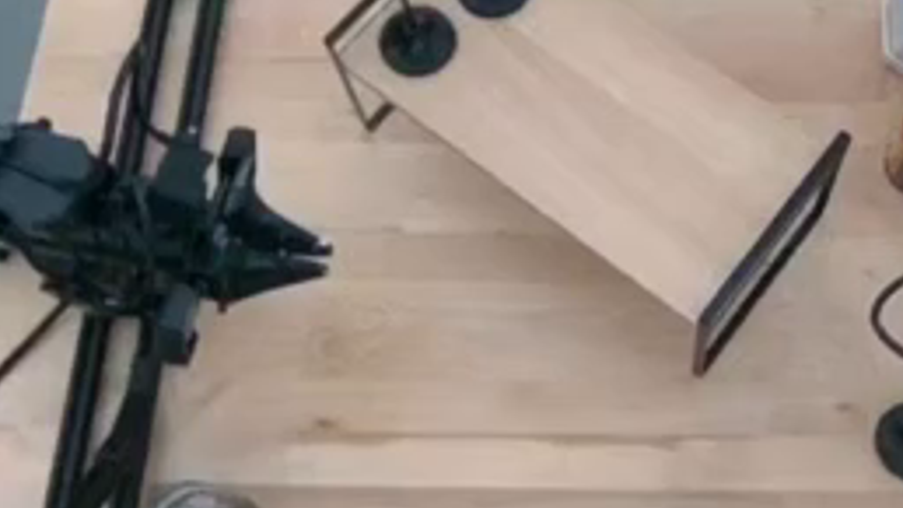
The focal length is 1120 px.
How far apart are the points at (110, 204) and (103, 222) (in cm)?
1.3
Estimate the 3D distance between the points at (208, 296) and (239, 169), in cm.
10.7
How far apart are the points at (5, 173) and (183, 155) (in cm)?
10.6
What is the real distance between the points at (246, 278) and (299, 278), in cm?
3.7
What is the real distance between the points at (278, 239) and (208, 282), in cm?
6.7
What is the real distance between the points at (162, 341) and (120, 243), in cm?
8.6
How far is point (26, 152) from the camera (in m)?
0.70
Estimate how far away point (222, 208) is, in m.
0.82
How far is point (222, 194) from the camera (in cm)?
81.1
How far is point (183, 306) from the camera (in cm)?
73.3
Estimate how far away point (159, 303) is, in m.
0.73
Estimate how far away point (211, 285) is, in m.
0.77
